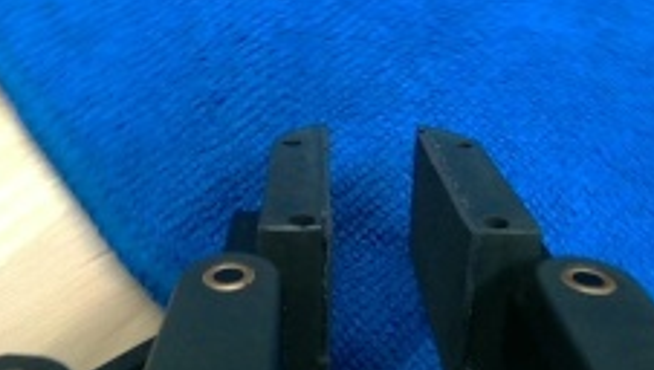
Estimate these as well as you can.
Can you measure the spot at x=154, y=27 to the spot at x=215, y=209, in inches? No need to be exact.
2 inches

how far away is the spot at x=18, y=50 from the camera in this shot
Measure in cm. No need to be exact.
12 centimetres

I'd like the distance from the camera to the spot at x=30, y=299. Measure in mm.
106 millimetres

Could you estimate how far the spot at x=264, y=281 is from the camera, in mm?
69 millimetres

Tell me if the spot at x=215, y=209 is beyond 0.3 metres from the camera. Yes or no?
no

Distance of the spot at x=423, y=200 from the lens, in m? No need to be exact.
0.10 metres

